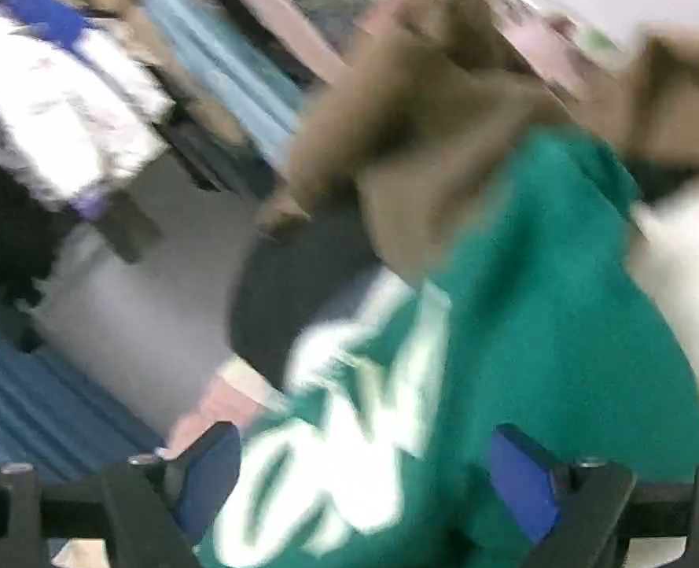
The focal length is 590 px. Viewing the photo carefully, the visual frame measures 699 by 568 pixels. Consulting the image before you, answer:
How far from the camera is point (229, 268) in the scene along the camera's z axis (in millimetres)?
2716

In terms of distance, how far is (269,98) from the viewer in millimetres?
1711

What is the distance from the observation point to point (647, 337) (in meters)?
0.198

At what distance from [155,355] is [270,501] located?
7.866 ft

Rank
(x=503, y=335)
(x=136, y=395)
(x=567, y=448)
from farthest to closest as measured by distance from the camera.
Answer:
(x=136, y=395) > (x=503, y=335) > (x=567, y=448)

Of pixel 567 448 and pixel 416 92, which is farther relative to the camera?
pixel 416 92

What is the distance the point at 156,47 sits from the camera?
1.511 m

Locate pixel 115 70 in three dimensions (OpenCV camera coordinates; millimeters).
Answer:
(-620, -566, 1373)

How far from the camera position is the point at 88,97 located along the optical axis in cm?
135.9

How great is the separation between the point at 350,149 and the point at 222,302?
222.5cm

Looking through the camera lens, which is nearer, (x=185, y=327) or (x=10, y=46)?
(x=10, y=46)

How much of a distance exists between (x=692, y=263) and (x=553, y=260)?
0.370 ft

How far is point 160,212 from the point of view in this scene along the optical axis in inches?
100.81

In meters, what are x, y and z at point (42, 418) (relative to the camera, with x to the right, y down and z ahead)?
(-1.294, 0.558, 2.146)

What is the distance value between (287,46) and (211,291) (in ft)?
4.327

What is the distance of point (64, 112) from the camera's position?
4.408ft

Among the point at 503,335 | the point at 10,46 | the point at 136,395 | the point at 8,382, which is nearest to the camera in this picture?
the point at 503,335

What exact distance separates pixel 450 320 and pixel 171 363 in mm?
2527

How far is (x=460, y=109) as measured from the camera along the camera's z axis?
0.476 m

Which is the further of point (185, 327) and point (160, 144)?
point (185, 327)

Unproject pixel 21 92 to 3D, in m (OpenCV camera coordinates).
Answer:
(-0.869, -0.511, 1.301)

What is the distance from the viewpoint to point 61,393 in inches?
88.62

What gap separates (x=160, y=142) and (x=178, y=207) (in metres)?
1.182
